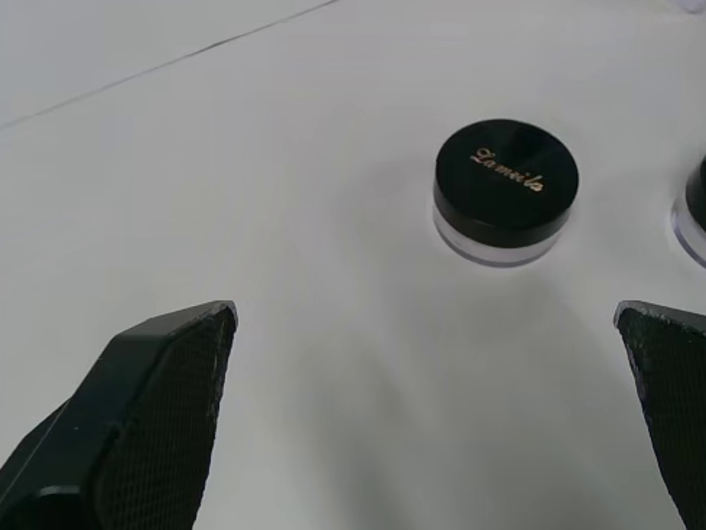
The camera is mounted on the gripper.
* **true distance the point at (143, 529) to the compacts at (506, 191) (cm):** 16.7
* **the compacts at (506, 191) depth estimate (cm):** 20.1
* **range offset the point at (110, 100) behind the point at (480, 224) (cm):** 10.5
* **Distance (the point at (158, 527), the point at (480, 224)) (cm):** 15.2
